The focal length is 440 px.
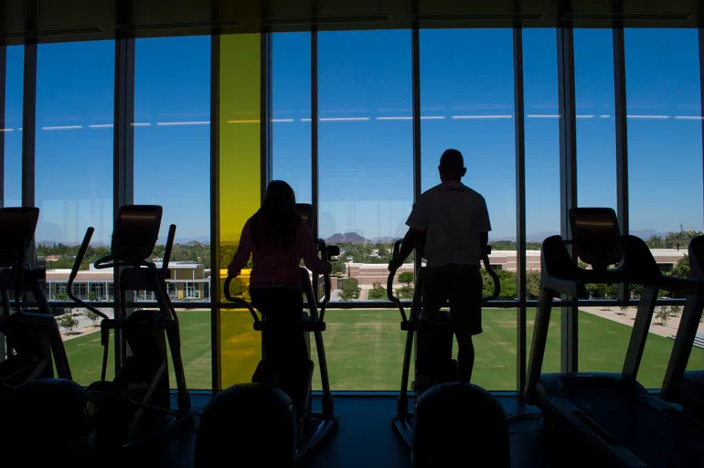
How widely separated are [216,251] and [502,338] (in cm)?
289

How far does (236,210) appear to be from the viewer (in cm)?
427

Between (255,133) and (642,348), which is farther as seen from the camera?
(255,133)

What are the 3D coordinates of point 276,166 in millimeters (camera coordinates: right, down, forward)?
(-757, -674, 4406)

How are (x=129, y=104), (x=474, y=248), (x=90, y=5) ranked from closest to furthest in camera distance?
(x=474, y=248)
(x=90, y=5)
(x=129, y=104)

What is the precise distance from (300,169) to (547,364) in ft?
10.1

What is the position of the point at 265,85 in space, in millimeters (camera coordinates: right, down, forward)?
(-859, -1477, 4367)

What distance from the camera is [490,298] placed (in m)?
3.06

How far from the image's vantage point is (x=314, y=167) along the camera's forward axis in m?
4.32

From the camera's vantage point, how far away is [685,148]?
4438 mm

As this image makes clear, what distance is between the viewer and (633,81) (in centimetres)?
436

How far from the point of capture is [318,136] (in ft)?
14.3

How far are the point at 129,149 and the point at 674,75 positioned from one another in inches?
221

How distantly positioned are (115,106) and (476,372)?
4432 millimetres

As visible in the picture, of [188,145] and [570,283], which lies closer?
[570,283]

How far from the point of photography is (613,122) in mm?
4309

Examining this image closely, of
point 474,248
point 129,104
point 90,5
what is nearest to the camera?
point 474,248

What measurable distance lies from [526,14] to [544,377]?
3.18 metres

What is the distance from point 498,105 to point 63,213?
15.2ft

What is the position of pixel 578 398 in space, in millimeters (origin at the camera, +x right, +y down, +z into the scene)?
(1578, 1144, 3062)

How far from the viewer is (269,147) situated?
4402 millimetres

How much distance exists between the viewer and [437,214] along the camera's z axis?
2848mm

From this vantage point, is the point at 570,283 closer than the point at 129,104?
Yes
